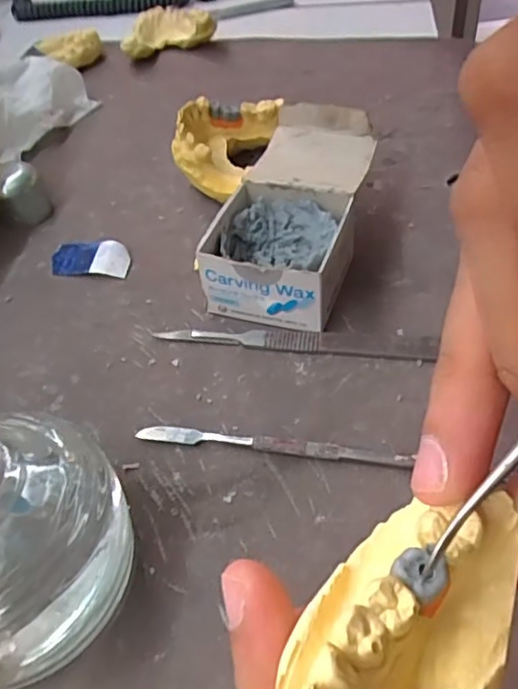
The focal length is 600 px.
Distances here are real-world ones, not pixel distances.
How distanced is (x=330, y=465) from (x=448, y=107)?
0.883 feet

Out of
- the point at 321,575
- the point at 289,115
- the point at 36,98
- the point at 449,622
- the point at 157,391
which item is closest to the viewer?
the point at 449,622

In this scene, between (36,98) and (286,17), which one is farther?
(286,17)

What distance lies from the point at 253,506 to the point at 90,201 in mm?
213

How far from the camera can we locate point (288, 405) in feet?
0.768

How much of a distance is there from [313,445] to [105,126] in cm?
28.6

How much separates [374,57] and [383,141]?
0.395 feet

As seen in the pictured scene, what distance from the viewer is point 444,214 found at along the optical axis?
30.5 centimetres

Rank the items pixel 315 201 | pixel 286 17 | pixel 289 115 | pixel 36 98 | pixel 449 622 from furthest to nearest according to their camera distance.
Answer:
pixel 286 17, pixel 36 98, pixel 289 115, pixel 315 201, pixel 449 622

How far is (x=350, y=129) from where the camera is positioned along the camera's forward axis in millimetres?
296

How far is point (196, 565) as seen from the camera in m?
0.194

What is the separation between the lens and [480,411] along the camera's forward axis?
0.100 meters

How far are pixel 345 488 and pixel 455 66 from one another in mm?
333

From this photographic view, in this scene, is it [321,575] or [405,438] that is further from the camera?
[405,438]

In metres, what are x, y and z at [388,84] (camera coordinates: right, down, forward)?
(0.088, -0.176, 0.403)

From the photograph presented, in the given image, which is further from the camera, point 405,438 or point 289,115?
point 289,115

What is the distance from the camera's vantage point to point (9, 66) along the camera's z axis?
39.2cm

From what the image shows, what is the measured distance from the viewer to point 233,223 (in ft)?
0.890

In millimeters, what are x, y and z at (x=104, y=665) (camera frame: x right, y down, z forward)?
(-45, 93, 176)

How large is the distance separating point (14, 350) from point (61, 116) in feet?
0.647

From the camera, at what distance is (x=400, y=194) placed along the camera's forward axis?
320mm

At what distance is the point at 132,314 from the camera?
10.84 inches

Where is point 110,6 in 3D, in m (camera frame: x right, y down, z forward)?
(-0.135, -0.308, 0.537)
